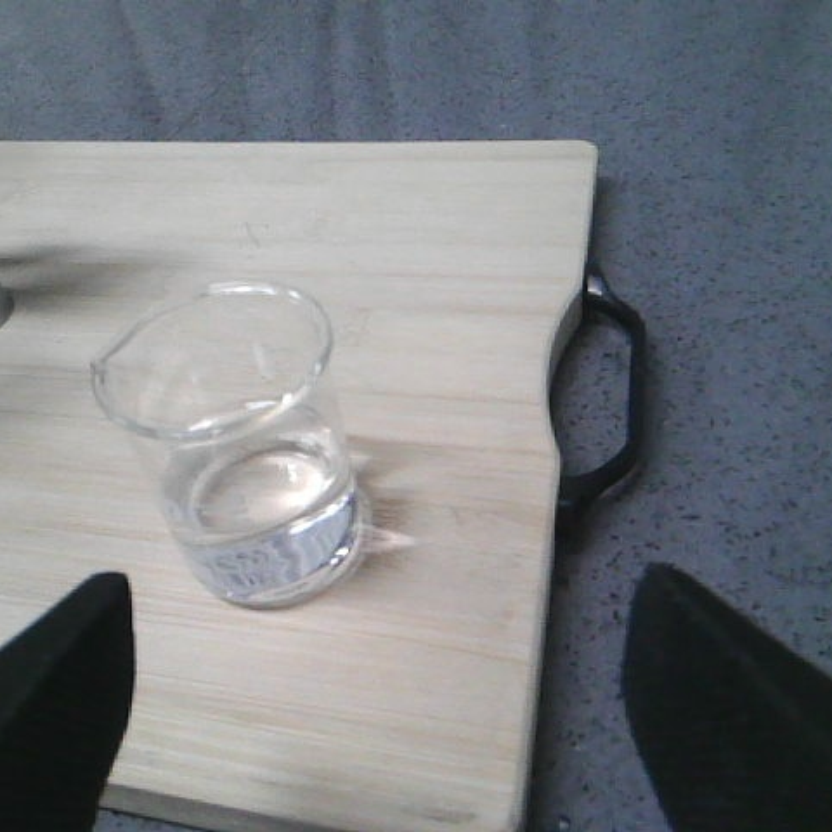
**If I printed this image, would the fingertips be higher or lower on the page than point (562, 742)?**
In the image, the fingertips appear higher than point (562, 742).

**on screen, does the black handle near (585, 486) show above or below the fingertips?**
In the picture, the black handle near (585, 486) is above the fingertips.

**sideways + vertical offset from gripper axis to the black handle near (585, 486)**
The gripper should go 2.0 inches right and 1.1 inches down.

